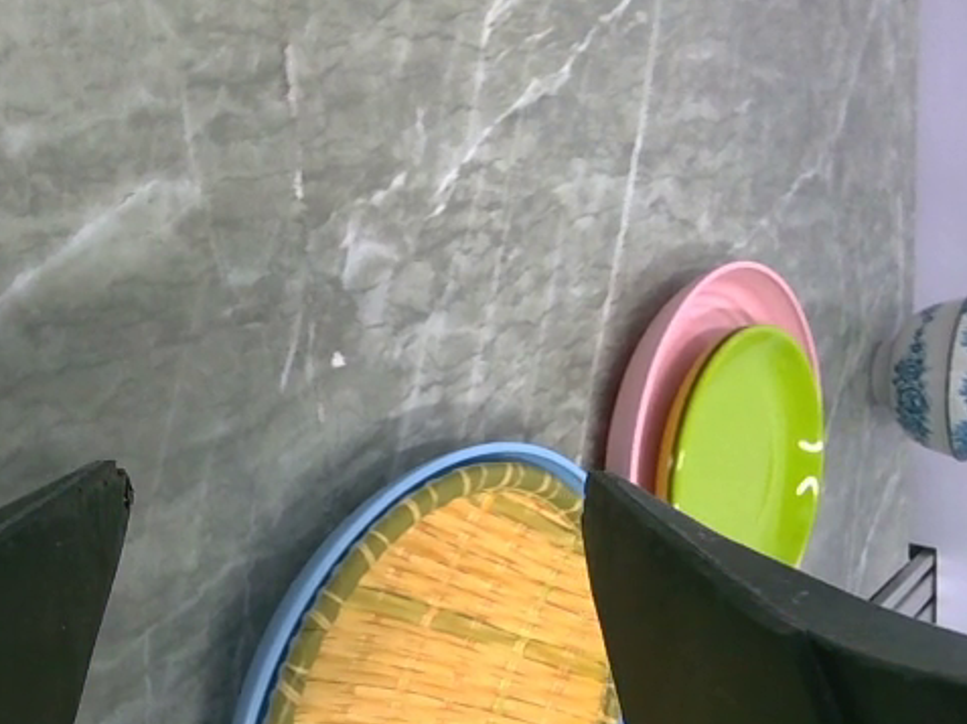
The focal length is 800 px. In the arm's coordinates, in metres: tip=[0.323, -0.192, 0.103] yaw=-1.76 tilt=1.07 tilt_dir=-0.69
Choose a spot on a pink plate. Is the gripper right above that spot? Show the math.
Pink plate: pixel (740, 295)
Where the gripper would land: (145, 451)
Error right in the image ≈ 0.305 m
Error up in the image ≈ 0.068 m
Image right, in the arm's axes = (cos(yaw), sin(yaw)) = (cos(-1.76), sin(-1.76)) = (-0.188, -0.982)
Image up, in the arm's axes = (-sin(yaw), cos(yaw)) = (0.982, -0.188)
Move = error right * image right + error up * image up = 0.305 * (-0.188, -0.982) + 0.068 * (0.982, -0.188) = (0.009, -0.312) m
Goal = tip + move = (0.323, -0.192) + (0.009, -0.312) = (0.332, -0.504) m
Length of the move = sqrt(0.009^2 + (-0.312)^2) = 0.312 m
Lined up (within 0.02 m)? 0.312 >= 0.02, so no
